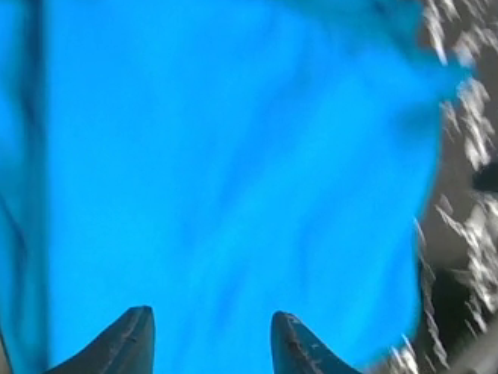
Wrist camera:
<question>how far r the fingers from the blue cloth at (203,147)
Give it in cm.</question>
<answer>12.5</answer>
